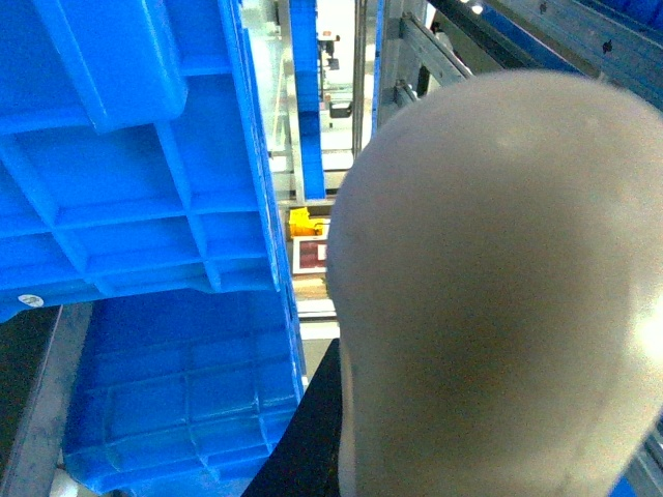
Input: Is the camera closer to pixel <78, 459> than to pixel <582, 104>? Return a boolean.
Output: false
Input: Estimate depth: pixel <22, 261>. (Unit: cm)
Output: 16.3
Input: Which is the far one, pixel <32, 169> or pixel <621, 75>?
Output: pixel <621, 75>
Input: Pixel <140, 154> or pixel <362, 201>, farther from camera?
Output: pixel <140, 154>
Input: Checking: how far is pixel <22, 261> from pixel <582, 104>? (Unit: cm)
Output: 19.2
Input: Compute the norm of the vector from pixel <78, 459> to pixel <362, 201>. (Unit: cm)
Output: 30.5
